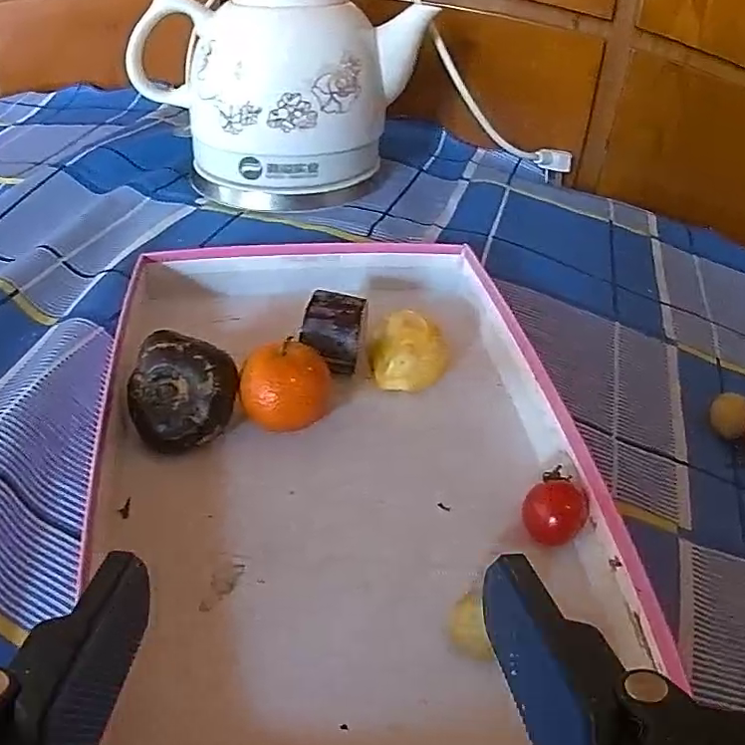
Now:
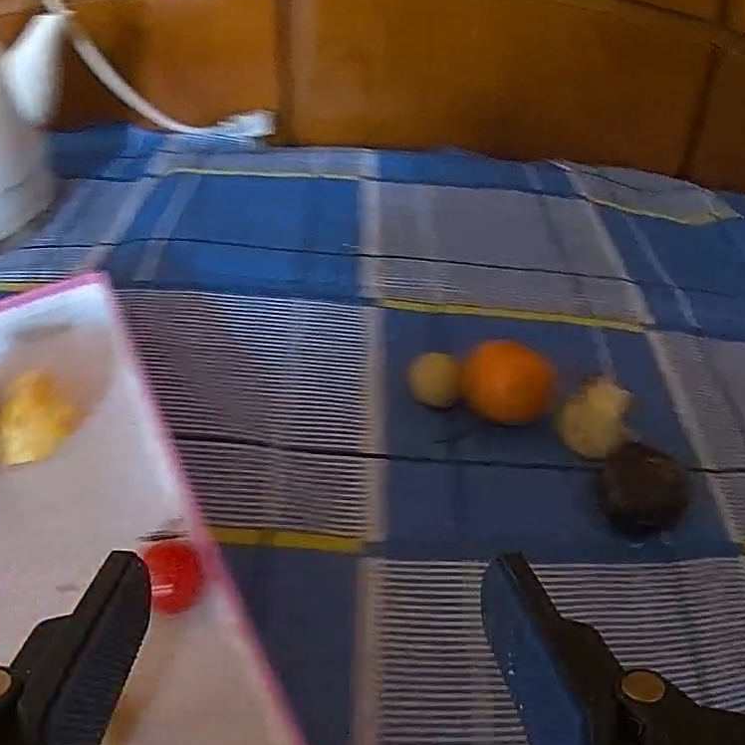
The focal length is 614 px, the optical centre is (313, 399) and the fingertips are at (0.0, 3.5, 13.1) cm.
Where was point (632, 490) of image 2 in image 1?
out of view
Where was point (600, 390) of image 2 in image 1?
out of view
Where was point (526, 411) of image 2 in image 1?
out of view
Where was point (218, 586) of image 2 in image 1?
[598, 530]
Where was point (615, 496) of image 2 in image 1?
out of view
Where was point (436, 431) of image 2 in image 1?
[723, 457]
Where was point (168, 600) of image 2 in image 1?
[552, 530]
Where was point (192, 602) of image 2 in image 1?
[571, 537]
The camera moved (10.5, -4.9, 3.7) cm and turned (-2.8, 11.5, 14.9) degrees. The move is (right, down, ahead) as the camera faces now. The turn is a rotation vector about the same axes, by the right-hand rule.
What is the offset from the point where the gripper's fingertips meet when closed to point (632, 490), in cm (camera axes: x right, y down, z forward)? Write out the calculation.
In image 1: out of view, so can't triangulate
Depth ~ 23.1 cm
Right of the camera ~ 13.4 cm
Down from the camera ~ 3.9 cm
Offset = (right, down, depth) - fingertips = (13.4, 3.9, 23.1) - (0.0, 3.5, 13.1) = (13.4, 0.4, 10.0) cm
Is that point where the fingertips would close? no
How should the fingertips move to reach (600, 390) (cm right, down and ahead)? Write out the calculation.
In image 1: out of view, so can't triangulate
Depth ~ 25.9 cm
Right of the camera ~ 13.1 cm
Down from the camera ~ -0.4 cm
Offset = (right, down, depth) - fingertips = (13.1, -0.4, 25.9) - (0.0, 3.5, 13.1) = (13.1, -3.9, 12.8) cm
Is that point where the fingertips would close? no
